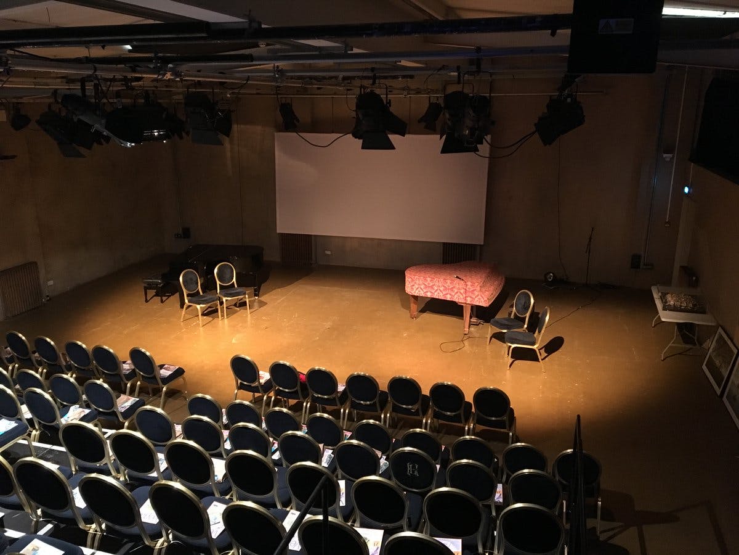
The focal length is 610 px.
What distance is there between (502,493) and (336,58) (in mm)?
3956

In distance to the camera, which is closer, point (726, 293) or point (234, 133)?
point (726, 293)

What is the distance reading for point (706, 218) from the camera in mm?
9438

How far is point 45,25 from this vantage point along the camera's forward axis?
14.9 ft

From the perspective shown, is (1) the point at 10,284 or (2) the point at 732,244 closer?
(2) the point at 732,244

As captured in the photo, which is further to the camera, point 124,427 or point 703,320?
point 703,320

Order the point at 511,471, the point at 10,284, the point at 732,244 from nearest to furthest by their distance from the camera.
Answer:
the point at 511,471, the point at 732,244, the point at 10,284

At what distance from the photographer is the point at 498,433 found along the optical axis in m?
7.04

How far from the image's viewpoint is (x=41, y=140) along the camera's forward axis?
36.4ft

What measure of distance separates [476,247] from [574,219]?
6.66ft

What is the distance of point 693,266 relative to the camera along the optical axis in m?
10.1

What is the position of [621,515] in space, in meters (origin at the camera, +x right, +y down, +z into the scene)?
(2.31, 2.17, 5.55)

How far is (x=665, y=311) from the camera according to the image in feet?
28.4

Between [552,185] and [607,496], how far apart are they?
7.56 m

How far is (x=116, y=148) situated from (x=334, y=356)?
753 cm

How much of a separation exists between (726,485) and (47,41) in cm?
677

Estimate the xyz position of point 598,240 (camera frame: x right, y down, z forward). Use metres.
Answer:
(4.56, -0.74, 12.05)

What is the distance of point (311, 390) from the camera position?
7082 mm

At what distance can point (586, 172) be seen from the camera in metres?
11.8

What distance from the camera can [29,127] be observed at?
10898 mm

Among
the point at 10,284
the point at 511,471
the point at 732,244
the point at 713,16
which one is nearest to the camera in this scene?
the point at 713,16

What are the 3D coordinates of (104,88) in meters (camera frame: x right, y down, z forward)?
(-4.00, -2.85, 9.16)

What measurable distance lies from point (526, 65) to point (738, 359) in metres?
4.42
